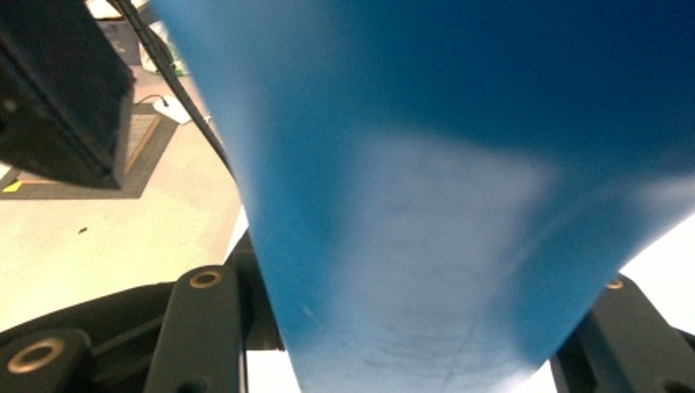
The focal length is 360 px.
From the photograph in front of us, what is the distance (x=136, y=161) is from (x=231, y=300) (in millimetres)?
1663

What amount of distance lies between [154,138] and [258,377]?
5.242 feet

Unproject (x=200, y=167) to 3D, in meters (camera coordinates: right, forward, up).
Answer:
(-0.589, 1.432, 0.114)

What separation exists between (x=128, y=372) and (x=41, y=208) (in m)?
1.64

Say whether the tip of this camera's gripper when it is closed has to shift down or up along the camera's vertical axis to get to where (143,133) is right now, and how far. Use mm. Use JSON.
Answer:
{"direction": "up", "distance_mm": 292}

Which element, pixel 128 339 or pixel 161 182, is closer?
pixel 128 339

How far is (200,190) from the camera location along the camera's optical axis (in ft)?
4.42

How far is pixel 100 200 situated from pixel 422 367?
5.134ft

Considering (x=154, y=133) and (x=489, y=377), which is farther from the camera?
(x=154, y=133)

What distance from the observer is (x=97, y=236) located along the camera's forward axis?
120.8cm

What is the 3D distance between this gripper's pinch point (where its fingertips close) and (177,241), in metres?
1.23

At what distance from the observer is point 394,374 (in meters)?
0.08

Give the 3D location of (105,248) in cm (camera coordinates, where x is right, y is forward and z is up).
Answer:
(-80.0, 117.2, -17.3)

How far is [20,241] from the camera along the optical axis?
1.20 metres

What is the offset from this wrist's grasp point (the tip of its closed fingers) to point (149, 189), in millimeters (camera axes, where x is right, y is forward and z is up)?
(-766, 1251, 33)

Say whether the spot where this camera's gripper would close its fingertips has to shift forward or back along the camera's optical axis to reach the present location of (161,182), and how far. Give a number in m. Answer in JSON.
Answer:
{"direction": "forward", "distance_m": 1.274}

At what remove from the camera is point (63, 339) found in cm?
6.3

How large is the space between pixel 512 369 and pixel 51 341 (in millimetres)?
90

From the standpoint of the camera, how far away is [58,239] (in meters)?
1.20

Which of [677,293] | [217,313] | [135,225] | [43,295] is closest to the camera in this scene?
[217,313]

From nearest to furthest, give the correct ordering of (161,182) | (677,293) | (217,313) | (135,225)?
(217,313) < (677,293) < (135,225) < (161,182)

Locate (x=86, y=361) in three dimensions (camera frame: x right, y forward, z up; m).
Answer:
(-0.045, 0.061, -0.029)

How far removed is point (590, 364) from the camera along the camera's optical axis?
6.3 cm

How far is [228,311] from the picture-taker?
0.07 m

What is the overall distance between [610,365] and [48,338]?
0.322 feet

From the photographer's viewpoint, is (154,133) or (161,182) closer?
(161,182)

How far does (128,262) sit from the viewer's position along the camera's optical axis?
1132mm
